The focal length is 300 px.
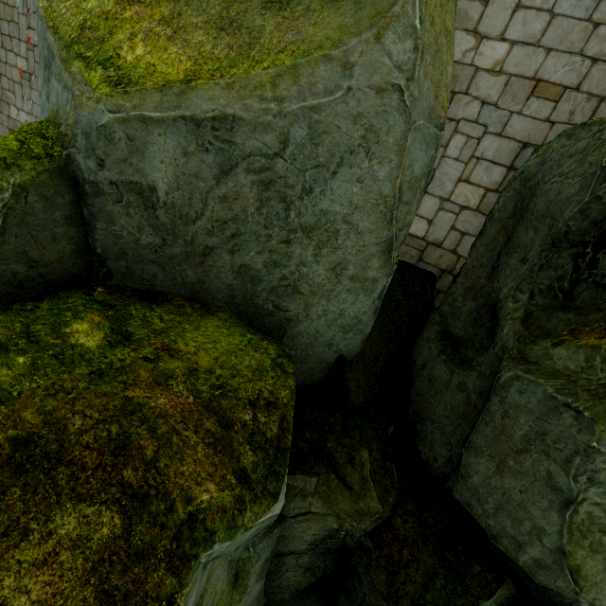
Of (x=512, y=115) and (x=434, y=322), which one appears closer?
(x=434, y=322)

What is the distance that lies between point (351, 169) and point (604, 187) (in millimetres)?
2031

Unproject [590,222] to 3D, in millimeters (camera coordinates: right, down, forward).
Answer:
(2412, -672, 2543)

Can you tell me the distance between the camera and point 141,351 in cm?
212

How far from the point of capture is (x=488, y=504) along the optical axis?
2762 millimetres

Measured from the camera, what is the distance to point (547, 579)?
2328mm

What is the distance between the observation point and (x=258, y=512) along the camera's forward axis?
187 cm

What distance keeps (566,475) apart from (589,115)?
4.61 meters

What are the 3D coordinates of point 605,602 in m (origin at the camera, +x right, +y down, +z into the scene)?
(2.16, 2.14, 2.17)

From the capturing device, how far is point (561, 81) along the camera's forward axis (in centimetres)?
410

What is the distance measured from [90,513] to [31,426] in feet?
1.75

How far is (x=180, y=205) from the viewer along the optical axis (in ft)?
7.83

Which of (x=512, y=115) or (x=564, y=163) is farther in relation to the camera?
(x=512, y=115)

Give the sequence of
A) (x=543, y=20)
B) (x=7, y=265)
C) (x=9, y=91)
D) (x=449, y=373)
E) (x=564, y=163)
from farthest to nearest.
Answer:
(x=9, y=91) > (x=543, y=20) > (x=449, y=373) > (x=564, y=163) > (x=7, y=265)

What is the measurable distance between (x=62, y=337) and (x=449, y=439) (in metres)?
3.77

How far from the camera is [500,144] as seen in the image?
4.55 metres

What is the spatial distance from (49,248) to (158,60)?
1.64m

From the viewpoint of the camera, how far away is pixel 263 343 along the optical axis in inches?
108

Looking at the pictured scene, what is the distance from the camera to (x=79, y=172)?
2227 millimetres

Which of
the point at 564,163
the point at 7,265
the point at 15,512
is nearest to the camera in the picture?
the point at 15,512

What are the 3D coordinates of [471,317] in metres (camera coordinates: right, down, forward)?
(2.06, 0.18, 3.71)

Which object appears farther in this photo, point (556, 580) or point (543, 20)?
point (543, 20)

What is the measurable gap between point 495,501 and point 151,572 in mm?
2799
